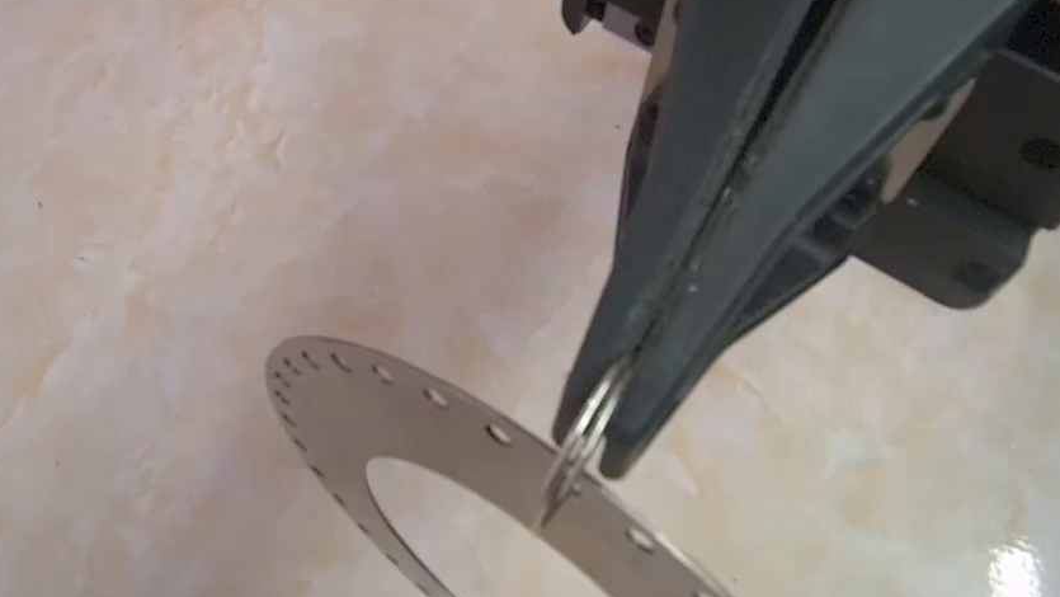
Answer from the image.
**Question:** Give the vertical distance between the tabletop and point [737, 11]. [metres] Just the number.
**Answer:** 0.246

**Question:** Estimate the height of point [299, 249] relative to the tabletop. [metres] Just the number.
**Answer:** 0.000

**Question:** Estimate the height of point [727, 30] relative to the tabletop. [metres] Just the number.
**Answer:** 0.245

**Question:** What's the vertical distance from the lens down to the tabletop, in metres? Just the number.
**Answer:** 0.320

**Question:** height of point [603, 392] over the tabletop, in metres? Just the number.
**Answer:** 0.228

